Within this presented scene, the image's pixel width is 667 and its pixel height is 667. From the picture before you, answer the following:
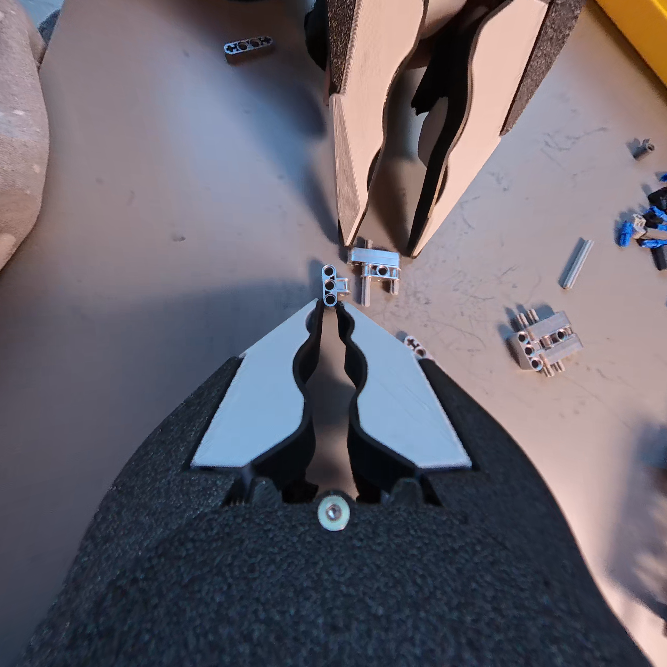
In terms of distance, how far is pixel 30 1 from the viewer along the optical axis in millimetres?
164

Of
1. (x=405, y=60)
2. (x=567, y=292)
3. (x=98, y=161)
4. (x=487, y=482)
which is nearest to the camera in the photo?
(x=487, y=482)

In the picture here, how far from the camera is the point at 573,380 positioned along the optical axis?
16.7cm

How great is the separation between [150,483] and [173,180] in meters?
0.159

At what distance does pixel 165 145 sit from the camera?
6.23 inches

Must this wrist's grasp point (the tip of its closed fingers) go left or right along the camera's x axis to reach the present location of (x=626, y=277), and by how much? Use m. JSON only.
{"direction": "right", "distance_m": 0.193}

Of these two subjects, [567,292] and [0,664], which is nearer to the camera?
[0,664]

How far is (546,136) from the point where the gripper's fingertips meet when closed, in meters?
0.200

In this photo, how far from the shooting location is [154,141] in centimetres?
15.8

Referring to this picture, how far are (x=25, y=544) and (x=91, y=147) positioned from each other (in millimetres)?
194

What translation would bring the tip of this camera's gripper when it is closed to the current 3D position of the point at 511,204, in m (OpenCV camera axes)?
(0.116, -0.070, 0.031)

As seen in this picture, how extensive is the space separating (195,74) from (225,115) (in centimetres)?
3.2

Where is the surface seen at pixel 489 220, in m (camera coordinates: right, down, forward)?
(0.100, -0.072, 0.179)

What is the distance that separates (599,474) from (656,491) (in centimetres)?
3.7

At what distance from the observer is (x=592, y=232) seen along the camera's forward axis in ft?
0.616

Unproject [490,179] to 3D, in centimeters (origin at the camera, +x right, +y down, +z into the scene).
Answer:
(10.3, -10.2, 18.4)

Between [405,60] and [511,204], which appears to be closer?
[405,60]

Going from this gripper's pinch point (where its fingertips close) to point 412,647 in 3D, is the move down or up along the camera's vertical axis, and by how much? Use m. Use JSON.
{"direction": "down", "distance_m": 0.057}

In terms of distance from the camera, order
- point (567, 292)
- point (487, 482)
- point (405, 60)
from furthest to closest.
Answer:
point (567, 292)
point (405, 60)
point (487, 482)

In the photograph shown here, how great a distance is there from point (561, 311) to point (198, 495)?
201mm

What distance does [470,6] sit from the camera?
0.117 m

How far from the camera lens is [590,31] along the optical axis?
22.0 cm

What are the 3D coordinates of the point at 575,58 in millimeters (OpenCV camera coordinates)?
(184, -209, 213)

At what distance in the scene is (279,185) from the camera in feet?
0.537

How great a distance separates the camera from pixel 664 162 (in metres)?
0.207

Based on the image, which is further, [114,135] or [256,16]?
[256,16]

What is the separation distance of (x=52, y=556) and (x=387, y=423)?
6.24 inches
